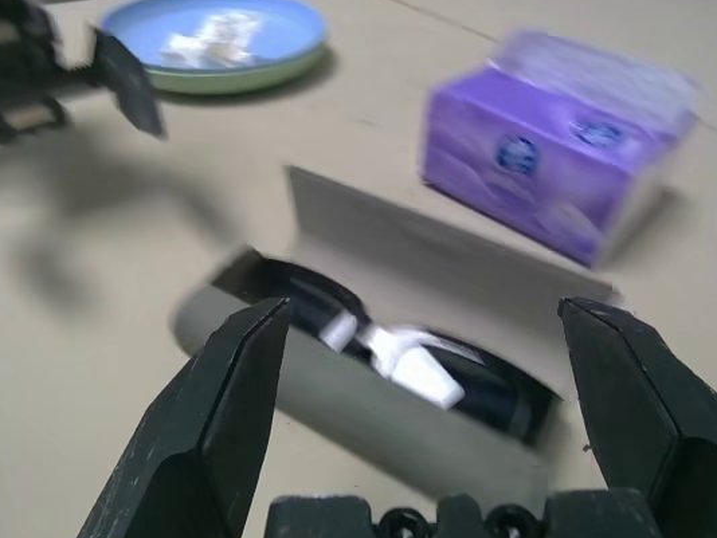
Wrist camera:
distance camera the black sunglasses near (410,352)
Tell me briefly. Somewhere near 20 cm.
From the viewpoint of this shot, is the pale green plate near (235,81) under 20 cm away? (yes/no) No.
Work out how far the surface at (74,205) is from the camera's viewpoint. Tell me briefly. 31 cm from the camera.
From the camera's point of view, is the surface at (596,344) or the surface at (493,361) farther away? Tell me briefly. The farther one is the surface at (493,361).
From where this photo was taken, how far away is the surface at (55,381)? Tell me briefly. About 22 cm from the camera.
